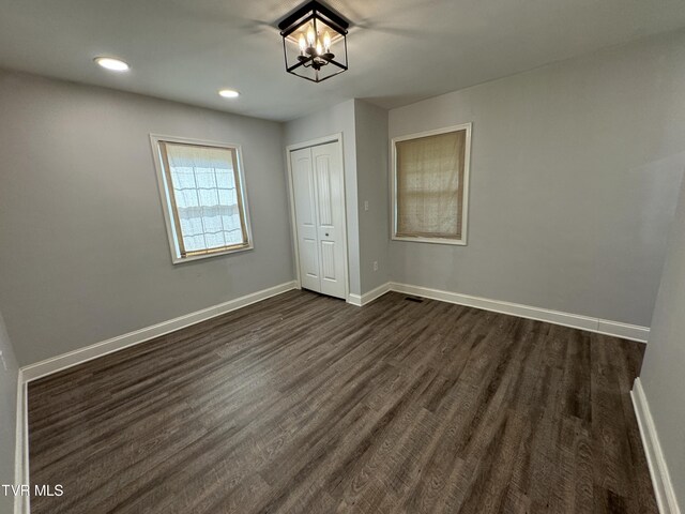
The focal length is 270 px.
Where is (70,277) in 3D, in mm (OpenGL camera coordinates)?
(-2397, -184, -2355)

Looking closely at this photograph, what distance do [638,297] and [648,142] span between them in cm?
128

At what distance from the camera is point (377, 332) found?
9.05 ft

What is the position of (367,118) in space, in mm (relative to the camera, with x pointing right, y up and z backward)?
(302, 1665, -3215)

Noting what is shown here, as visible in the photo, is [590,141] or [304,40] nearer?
[304,40]

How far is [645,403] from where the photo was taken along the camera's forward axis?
5.11 feet

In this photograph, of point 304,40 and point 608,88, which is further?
point 608,88

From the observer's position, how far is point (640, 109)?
7.00 ft

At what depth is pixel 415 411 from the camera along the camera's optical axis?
1735 millimetres

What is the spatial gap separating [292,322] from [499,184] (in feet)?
8.96

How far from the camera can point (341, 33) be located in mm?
1727

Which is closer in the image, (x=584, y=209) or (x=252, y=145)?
(x=584, y=209)

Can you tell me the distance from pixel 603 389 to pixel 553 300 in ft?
3.50

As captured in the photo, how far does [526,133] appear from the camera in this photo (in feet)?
8.66

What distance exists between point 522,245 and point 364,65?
234 cm

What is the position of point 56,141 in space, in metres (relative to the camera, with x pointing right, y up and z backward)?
(-2.37, 0.95, -2.22)

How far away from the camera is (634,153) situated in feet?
7.20

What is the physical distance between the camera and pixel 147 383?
215 cm

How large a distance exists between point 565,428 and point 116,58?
12.6 ft

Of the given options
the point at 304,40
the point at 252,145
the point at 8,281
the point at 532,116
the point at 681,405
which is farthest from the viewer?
the point at 252,145

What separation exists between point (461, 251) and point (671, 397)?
2124mm

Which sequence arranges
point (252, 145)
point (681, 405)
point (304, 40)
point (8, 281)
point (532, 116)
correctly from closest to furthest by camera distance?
point (681, 405) → point (304, 40) → point (8, 281) → point (532, 116) → point (252, 145)

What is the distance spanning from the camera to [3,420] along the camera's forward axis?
4.44 feet
